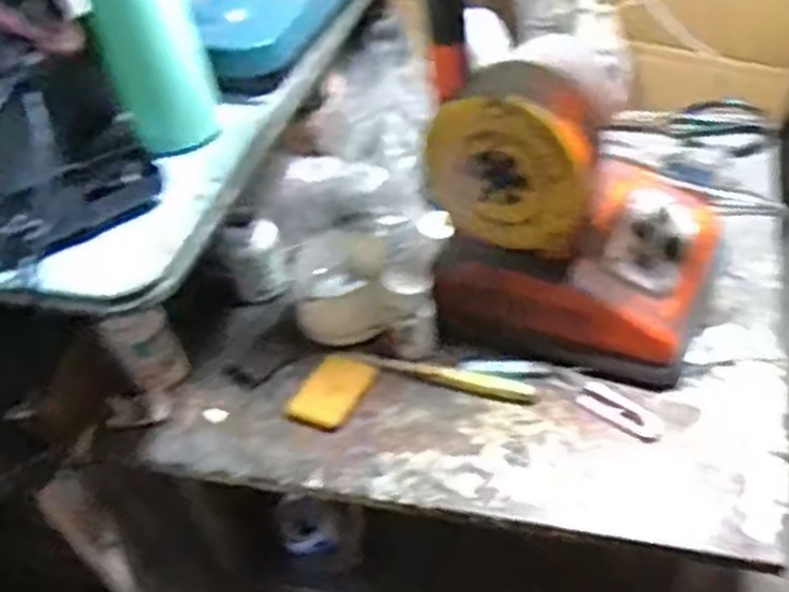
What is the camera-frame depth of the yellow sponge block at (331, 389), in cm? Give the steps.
Opposite edges: (359, 359), (306, 425)
Physical size across the line of sight ≈ 7.2 cm
Size in pixels = √((359 − 306)² + (425 − 359)²) = 85 px
Focal length ≈ 810 px
Depth = focal length × physical size / size in pixels = 810 × 7.2 / 85 = 68.6 cm
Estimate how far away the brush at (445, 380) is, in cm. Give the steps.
Opposite edges: (352, 358), (536, 397)
Physical size across the line of sight ≈ 16.1 cm
Size in pixels = √((536 − 352)² + (397 − 358)²) = 188 px
Depth = focal length × physical size / size in pixels = 810 × 16.1 / 188 = 69.4 cm
